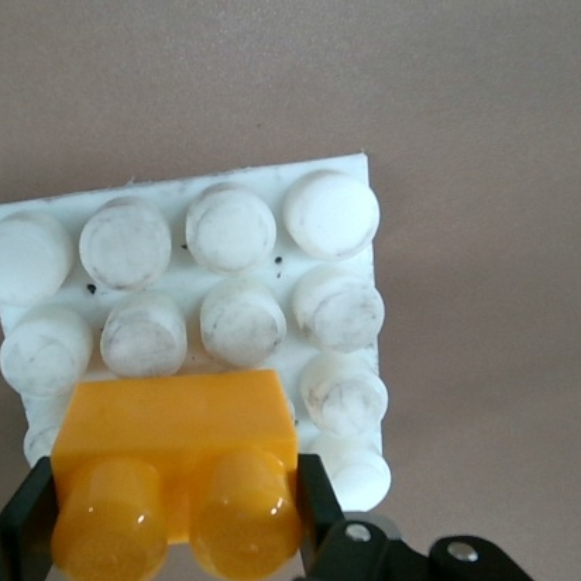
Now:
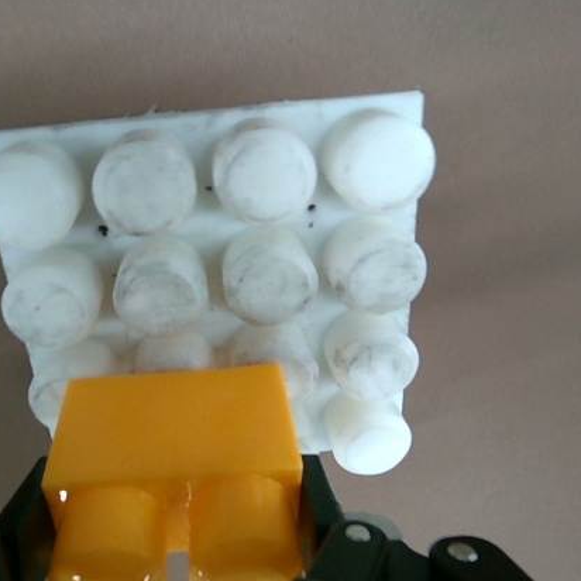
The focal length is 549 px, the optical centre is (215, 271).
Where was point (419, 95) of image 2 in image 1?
[364, 156]
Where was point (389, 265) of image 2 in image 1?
[349, 306]
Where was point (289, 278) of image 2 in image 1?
[259, 322]
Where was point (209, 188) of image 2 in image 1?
[184, 246]
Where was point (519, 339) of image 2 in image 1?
[493, 381]
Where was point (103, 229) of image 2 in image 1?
[91, 287]
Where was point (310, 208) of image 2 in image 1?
[277, 260]
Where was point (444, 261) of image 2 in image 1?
[410, 308]
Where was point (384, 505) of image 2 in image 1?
hidden
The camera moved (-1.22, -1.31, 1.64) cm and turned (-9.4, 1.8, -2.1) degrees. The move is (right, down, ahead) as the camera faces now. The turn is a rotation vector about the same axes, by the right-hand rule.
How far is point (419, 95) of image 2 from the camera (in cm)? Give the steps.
Match in image 1: (364, 156)
Lens distortion: small
With the camera's turn undone = (364, 156) rotated by (9.4, -1.8, 2.1) degrees = (358, 65)
Disparity in x = 358 − 419 = -61 px
Pixels from centre = 358 − 215 = 143 px
Depth = (focal length × move right − pixels from centre × move ahead) ÷ disparity = (549 × (-1.22) − 143 × 1.64) ÷ (-61) = (-669.78 − 234.52) ÷ (-61) = -904.3 ÷ (-61) = 14.8 cm
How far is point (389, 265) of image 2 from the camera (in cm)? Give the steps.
Match in image 1: (349, 306)
Lens distortion: small
With the camera's turn undone = (349, 306) rotated by (9.4, -1.8, 2.1) degrees = (331, 220)
Disparity in x = 331 − 389 = -58 px
Pixels from centre = 331 − 215 = 116 px
Depth = (focal length × move right − pixels from centre × move ahead) ÷ disparity = (549 × (-1.22) − 116 × 1.64) ÷ (-58) = (-669.78 − 190.24) ÷ (-58) = -860.02 ÷ (-58) = 14.8 cm
